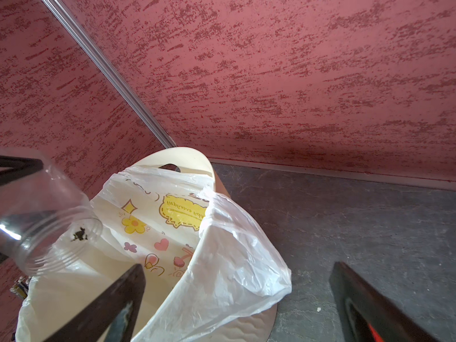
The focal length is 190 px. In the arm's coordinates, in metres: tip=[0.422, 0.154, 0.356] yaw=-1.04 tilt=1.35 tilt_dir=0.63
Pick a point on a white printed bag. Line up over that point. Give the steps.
White printed bag: at (232, 266)
Where the gripper would land: below the image
Error right in the image ~ -0.041 m
Error up in the image ~ 0.043 m
Image right, in the arm's axes = (cos(yaw), sin(yaw)) = (cos(-1.04), sin(-1.04)) = (0.506, -0.862)
Image up, in the arm's axes = (-sin(yaw), cos(yaw)) = (0.862, 0.506)
Move = error right * image right + error up * image up = -0.041 * (0.506, -0.862) + 0.043 * (0.862, 0.506) = (0.016, 0.057) m
Goal = tip + move = (0.422, 0.154) + (0.016, 0.057) = (0.438, 0.211) m
Distance to move = sqrt(0.016**2 + 0.057**2) = 0.059 m
Already lined up (within 0.02 m)? 0.059 >= 0.02, so no
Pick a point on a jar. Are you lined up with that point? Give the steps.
Jar: at (39, 212)
Where the gripper would land: below the image
Error right in the image ~ -0.174 m
Error up in the image ~ 0.064 m
Image right, in the arm's axes = (cos(yaw), sin(yaw)) = (cos(-1.04), sin(-1.04)) = (0.506, -0.862)
Image up, in the arm's axes = (-sin(yaw), cos(yaw)) = (0.862, 0.506)
Move = error right * image right + error up * image up = -0.174 * (0.506, -0.862) + 0.064 * (0.862, 0.506) = (-0.033, 0.182) m
Goal = tip + move = (0.422, 0.154) + (-0.033, 0.182) = (0.389, 0.336) m
Distance to move = sqrt((-0.033)**2 + 0.182**2) = 0.185 m
Lined up (within 0.02 m)? 0.185 >= 0.02, so no
